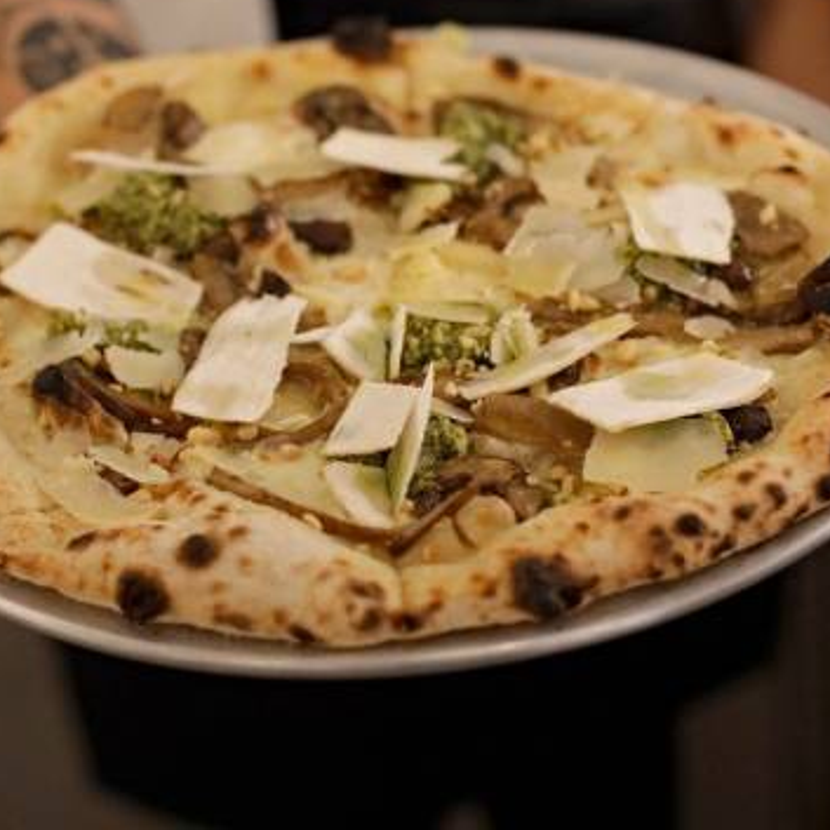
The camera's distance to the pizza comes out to 96.4 centimeters.
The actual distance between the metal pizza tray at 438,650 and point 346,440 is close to 9.1 centimeters.
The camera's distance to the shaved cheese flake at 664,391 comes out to 91.6 centimeters.
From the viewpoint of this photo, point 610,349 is 95.4 centimeters away.
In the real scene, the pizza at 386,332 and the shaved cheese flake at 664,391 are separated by 9.1 centimeters, point to point.
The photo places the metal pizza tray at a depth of 84.4 centimeters.
